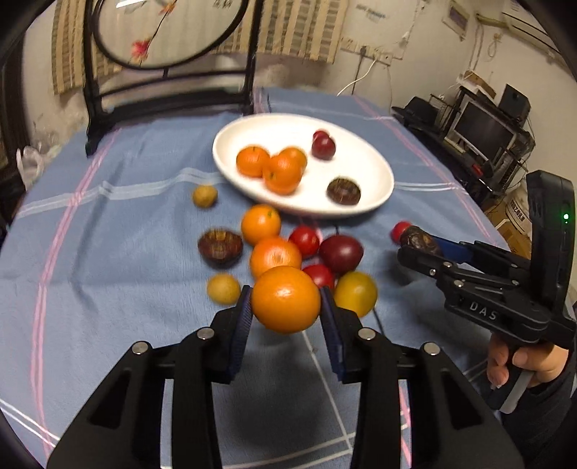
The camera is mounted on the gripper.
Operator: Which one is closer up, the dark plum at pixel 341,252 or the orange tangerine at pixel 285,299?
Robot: orange tangerine
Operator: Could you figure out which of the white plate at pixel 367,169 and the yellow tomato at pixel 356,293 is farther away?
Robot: white plate
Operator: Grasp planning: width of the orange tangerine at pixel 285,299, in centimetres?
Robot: 3.4
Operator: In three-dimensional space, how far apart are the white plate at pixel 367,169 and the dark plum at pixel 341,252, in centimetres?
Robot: 20.2
